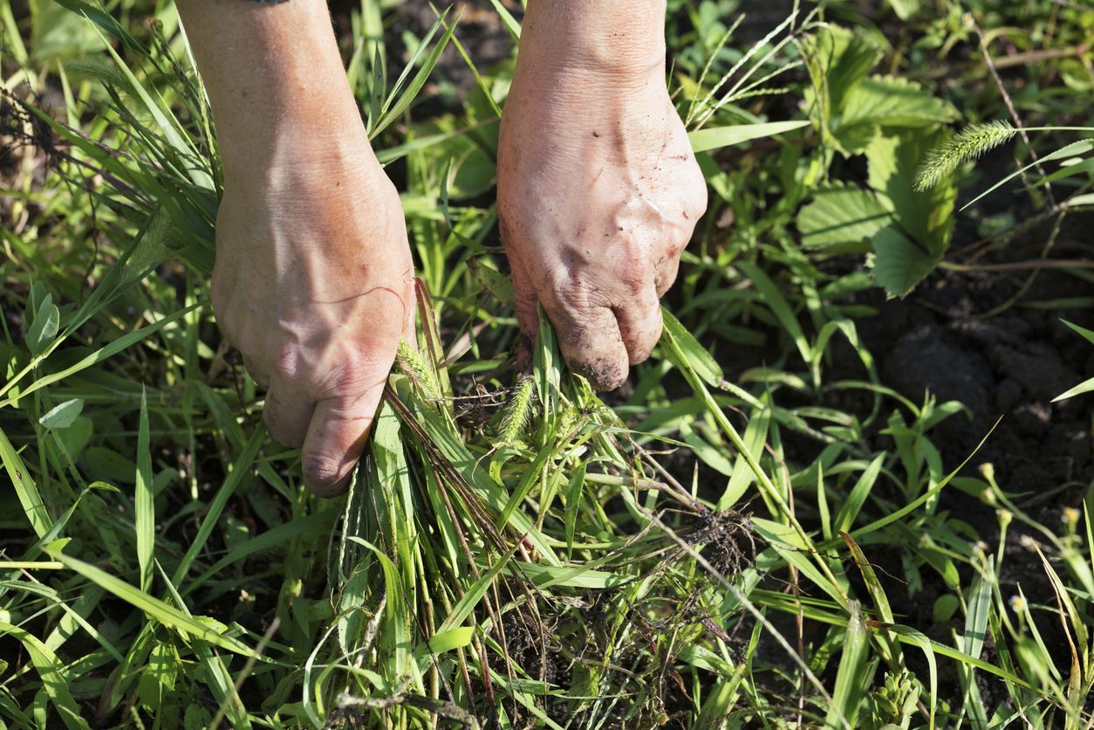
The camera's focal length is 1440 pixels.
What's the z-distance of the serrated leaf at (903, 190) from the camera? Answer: Maybe 723 millimetres.
